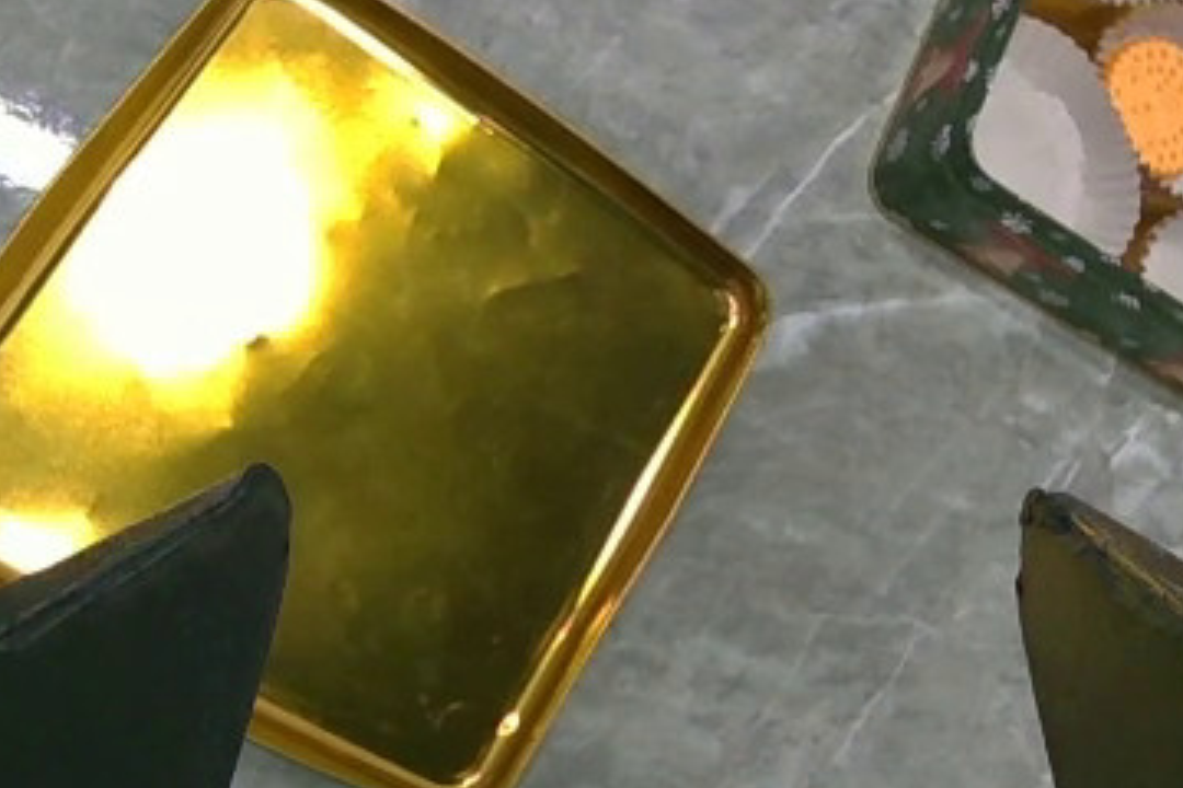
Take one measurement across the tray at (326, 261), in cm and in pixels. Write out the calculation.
Real span ≈ 18.4 cm
Edge pixels: (34, 207), (643, 564)
Span in pixels = √((643 − 34)² + (564 − 207)²) = 706 px
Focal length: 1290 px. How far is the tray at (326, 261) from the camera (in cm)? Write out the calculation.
Depth = focal length × real span ÷ span in pixels = 1290 × 18.4 ÷ 706 = 33.6 cm
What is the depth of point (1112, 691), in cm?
11.6
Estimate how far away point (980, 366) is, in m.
0.421
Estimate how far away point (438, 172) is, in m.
0.355
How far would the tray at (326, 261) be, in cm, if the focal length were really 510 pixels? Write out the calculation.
Depth = focal length × real span ÷ span in pixels = 510 × 18.4 ÷ 706 = 13.3 cm
